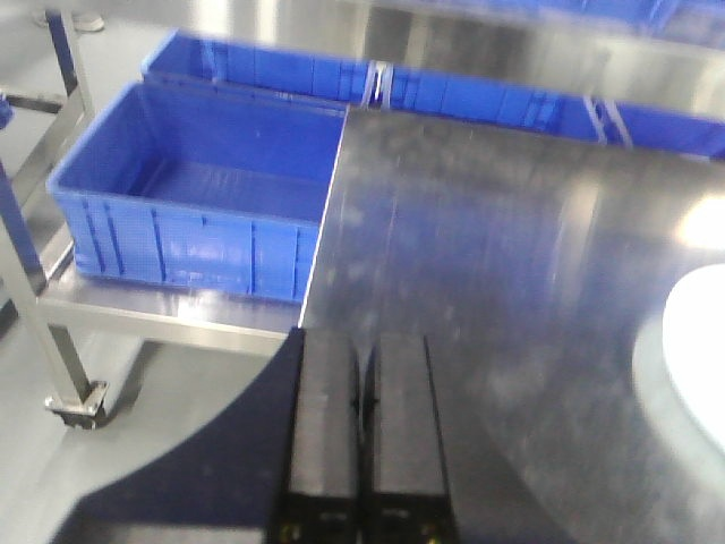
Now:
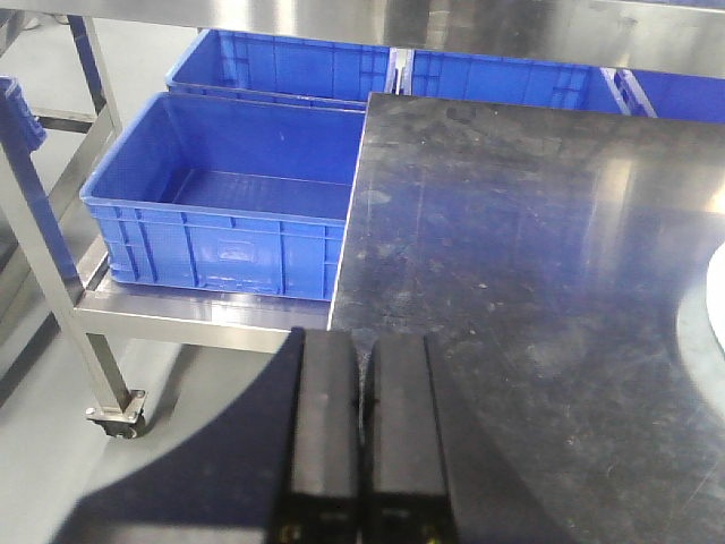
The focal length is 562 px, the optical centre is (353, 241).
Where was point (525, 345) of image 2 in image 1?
[487, 373]
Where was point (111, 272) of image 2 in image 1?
[76, 263]
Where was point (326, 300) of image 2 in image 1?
[296, 301]
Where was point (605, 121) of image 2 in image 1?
[576, 148]
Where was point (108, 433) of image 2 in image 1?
[66, 423]
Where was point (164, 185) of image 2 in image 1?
[135, 176]
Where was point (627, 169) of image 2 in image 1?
[594, 198]
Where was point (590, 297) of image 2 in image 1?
[552, 327]
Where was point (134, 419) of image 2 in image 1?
[94, 411]
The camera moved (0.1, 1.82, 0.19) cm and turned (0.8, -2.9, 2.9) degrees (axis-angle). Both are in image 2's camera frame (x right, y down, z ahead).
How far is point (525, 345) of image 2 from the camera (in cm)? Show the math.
In image 1: (487, 373)
Lens distortion: small
With the camera's turn undone = (487, 373) rotated by (-0.8, 2.9, -2.9) degrees = (525, 375)
Disparity in y = 375 - 345 = 30 px
Pixels from centre = 375 - 241 = 134 px
Depth = (focal length * move down - pixels from centre * move ahead) / disparity = (562 * 1.82 - 134 * 0.19) / 30 = (1022.84 - 25.46) / 30 = 997.38 / 30 = 33.2 cm
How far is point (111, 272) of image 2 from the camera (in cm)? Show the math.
In image 1: (76, 263)
Lens distortion: small
With the camera's turn undone = (76, 263) rotated by (-0.8, 2.9, -2.9) degrees = (112, 283)
Disparity in y = 283 - 272 = 11 px
Pixels from centre = 283 - 241 = 42 px
Depth = (focal length * move down - pixels from centre * move ahead) / disparity = (562 * 1.82 - 42 * 0.19) / 11 = (1022.84 - 7.98) / 11 = 1014.86 / 11 = 92.3 cm
